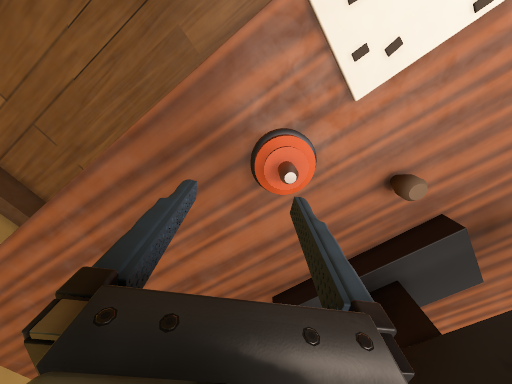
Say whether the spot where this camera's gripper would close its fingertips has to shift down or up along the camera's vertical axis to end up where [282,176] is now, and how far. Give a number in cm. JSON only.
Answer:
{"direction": "up", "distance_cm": 2.6}

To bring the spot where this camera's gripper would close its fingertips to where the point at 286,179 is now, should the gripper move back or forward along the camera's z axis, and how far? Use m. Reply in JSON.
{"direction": "forward", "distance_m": 0.097}

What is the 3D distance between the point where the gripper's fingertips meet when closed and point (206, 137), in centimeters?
19.8

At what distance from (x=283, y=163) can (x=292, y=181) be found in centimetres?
3.6

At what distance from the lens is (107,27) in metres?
0.840

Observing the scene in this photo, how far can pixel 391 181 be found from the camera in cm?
35.1

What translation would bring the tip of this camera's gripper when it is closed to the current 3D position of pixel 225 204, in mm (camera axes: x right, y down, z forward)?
(-49, 19, 209)

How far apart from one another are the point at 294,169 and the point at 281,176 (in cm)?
2.0

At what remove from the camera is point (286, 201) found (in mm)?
375

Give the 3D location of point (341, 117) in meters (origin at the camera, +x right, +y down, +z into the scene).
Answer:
(0.136, -0.119, 0.315)

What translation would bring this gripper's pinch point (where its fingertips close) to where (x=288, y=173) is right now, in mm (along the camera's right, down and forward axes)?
(52, -29, 94)

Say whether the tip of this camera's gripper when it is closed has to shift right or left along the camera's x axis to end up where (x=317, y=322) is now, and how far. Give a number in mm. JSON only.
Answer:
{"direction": "right", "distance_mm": 27}

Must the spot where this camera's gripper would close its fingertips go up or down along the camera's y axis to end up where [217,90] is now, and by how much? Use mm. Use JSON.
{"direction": "up", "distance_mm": 158}

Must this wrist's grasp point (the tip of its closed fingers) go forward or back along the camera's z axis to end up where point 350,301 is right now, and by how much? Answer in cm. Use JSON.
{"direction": "back", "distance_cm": 8.9}

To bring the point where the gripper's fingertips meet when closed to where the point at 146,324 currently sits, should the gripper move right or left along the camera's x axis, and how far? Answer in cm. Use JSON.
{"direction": "left", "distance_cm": 1.8}

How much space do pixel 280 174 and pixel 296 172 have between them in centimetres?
2.2

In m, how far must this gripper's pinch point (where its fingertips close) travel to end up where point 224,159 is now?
0.189

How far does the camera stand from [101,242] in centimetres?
41.0

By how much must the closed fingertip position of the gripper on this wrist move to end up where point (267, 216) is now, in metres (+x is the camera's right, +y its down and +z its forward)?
(0.032, 0.043, 0.220)

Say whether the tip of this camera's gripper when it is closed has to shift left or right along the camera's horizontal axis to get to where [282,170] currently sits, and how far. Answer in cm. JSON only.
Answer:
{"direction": "right", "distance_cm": 4.5}
